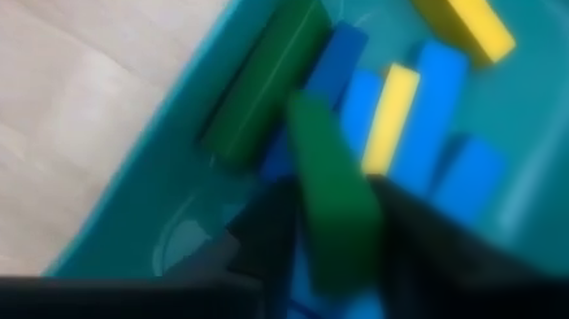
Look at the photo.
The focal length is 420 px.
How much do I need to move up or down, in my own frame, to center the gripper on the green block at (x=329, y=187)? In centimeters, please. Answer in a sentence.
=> Offset is 1cm up.
